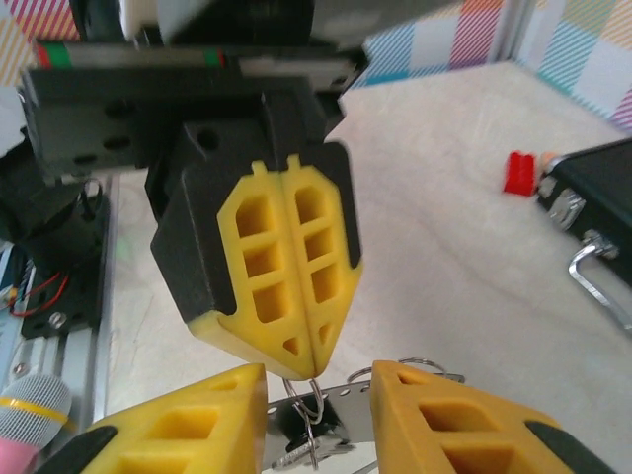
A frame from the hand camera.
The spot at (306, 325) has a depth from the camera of 4.3 inches.
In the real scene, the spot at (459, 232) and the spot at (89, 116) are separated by 16.3 inches, point to point.
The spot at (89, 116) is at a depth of 3.3 inches.
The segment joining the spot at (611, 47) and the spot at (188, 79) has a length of 28.7 inches.
